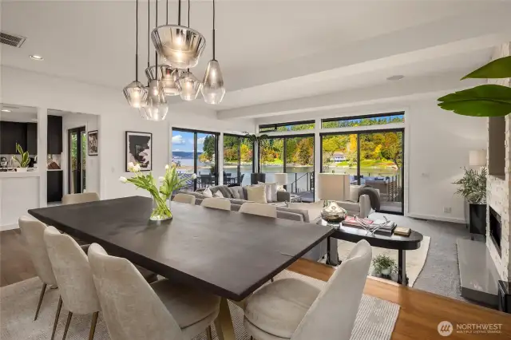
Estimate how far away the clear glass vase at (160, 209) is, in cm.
214.5
